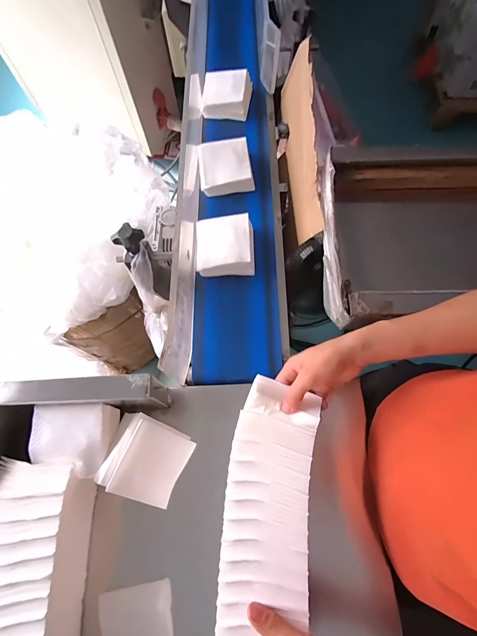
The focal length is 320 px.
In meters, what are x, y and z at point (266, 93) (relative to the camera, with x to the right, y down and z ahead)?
(0.064, -0.499, 0.771)

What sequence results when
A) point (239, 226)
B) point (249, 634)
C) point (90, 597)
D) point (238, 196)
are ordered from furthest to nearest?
point (238, 196), point (239, 226), point (90, 597), point (249, 634)

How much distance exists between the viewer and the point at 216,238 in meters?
0.574

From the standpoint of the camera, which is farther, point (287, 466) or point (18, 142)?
point (18, 142)

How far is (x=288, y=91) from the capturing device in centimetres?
69.9

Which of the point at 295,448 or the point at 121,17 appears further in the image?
the point at 121,17

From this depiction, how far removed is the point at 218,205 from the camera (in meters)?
0.639

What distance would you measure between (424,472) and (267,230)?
0.459 m

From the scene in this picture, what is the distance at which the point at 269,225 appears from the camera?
0.622 meters

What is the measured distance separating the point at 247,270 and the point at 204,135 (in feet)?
1.194

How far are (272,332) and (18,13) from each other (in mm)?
1826

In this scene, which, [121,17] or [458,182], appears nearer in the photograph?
[458,182]

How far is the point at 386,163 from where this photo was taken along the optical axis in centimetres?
56.1

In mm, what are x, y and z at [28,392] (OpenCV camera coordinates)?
(-269, 98, 405)

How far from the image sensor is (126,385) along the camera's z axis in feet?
1.315

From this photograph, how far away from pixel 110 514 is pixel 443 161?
772mm

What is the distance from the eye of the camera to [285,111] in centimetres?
71.6

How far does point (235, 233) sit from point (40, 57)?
174.4cm

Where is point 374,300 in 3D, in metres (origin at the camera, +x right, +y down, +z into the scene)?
(0.192, -0.022, 0.452)

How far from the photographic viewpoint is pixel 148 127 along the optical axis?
1763mm

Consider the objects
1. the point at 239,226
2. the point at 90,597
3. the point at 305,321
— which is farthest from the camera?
the point at 305,321

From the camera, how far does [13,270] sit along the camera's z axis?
87.4cm

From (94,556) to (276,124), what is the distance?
0.848 metres
